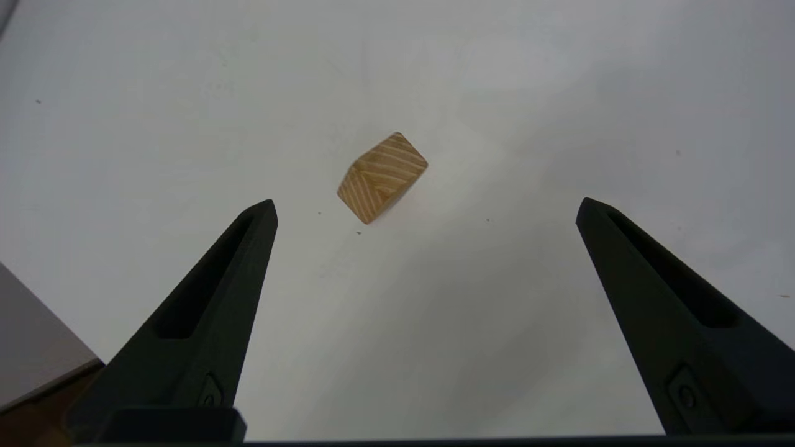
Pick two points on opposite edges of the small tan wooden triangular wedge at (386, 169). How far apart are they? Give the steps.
Actual size ≈ 4.7 cm
Edges: (348, 206), (412, 146)
Apparent size = √((412 - 348)² + (206 - 146)²) = 88 px
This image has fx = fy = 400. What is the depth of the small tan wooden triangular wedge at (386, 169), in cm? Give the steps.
Distance from the camera = focal length · actual size / apparent size = 400 · 4.7 / 88 = 21.4 cm
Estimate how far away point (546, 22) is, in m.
0.190
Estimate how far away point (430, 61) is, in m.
0.202
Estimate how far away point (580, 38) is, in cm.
18.8
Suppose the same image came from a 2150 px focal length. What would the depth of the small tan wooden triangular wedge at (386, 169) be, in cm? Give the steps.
Distance from the camera = focal length · actual size / apparent size = 2150 · 4.7 / 88 = 114.8 cm
